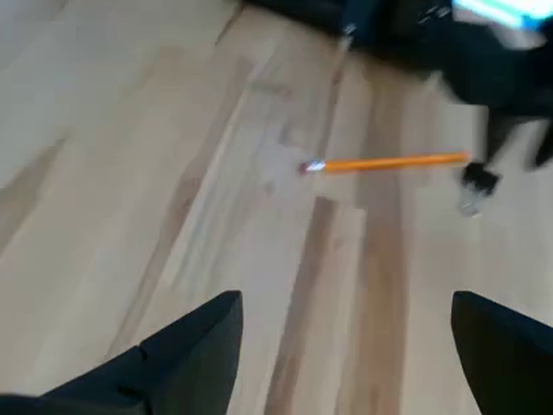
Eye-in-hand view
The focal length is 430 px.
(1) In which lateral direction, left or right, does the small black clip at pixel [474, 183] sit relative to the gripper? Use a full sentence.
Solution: Aligning the TCP with the small black clip at pixel [474, 183] requires a shift to the right.
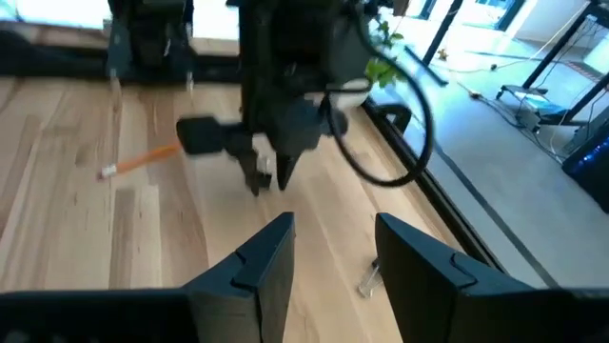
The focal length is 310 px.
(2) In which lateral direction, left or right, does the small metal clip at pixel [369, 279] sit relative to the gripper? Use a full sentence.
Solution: Aligning the TCP with the small metal clip at pixel [369, 279] requires a shift to the right.
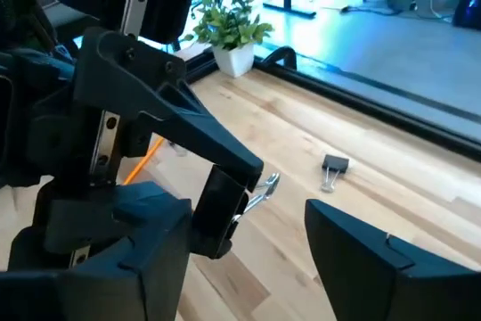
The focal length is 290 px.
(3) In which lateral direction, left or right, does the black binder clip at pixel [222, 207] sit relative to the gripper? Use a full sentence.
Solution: Aligning the TCP with the black binder clip at pixel [222, 207] requires a shift to the left.
